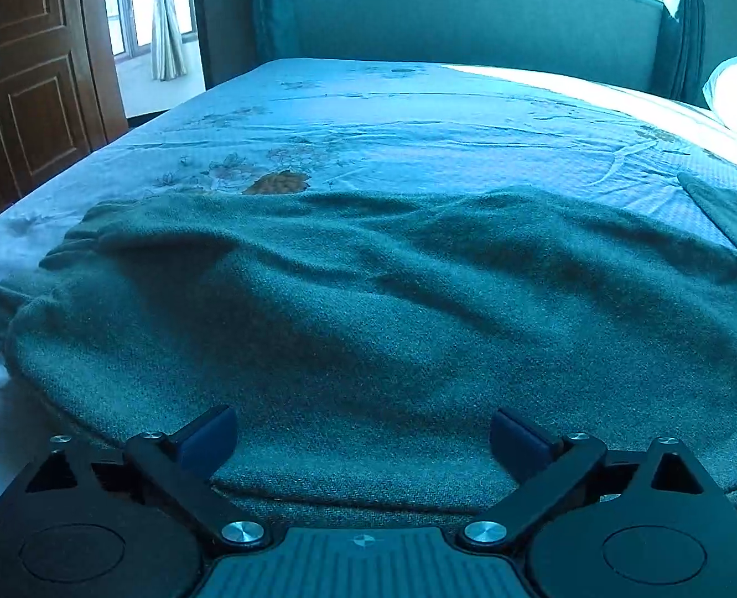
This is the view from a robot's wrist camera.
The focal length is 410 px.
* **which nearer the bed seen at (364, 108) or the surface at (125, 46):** the bed seen at (364, 108)
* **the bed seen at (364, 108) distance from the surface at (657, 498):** 0.609 metres
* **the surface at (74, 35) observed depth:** 1.383 metres
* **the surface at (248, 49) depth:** 1.407 metres
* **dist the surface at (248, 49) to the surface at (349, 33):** 0.408 metres
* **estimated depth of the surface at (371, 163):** 0.385 metres
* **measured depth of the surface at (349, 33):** 1.398 metres
